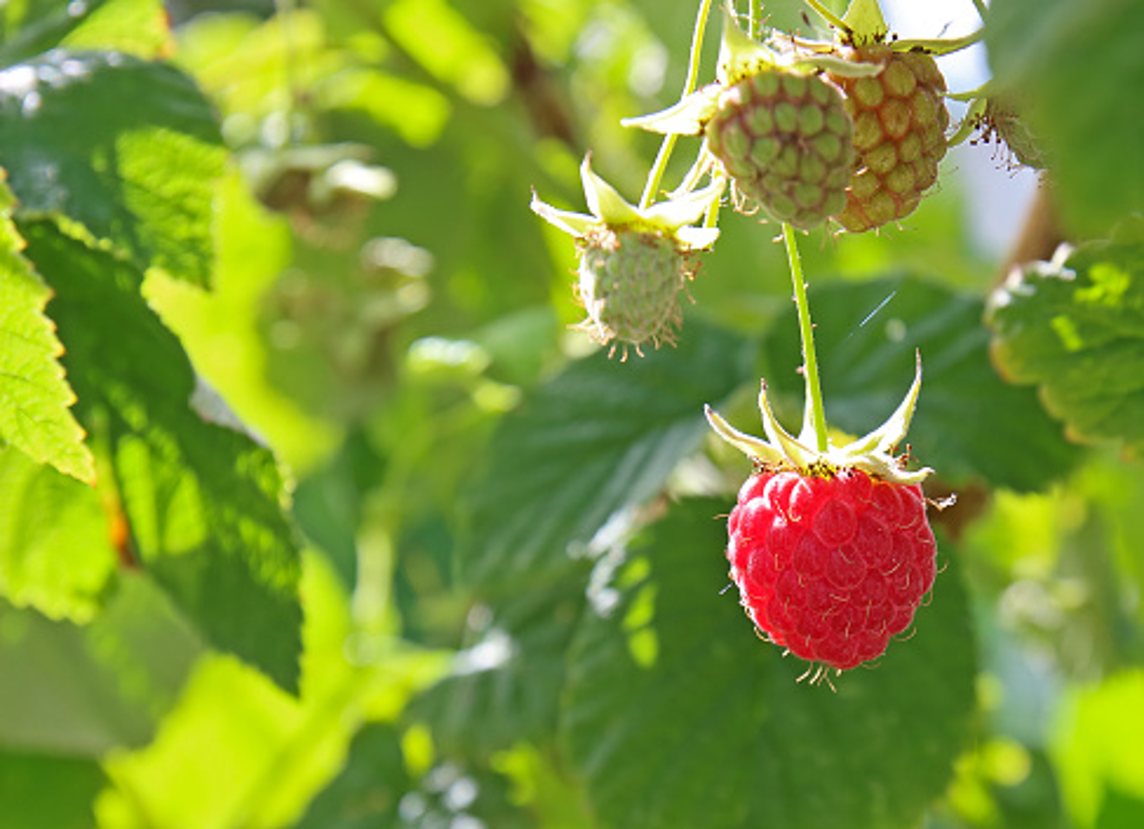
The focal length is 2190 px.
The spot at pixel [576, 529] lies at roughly 24.9 cm from the camera.
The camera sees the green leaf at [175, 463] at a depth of 22.4 cm.
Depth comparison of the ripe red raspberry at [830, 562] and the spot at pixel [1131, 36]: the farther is the ripe red raspberry at [830, 562].
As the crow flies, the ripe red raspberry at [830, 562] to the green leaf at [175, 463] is 7.5 cm.
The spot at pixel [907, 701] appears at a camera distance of 23.2 cm.
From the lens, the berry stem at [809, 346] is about 17.8 cm away.
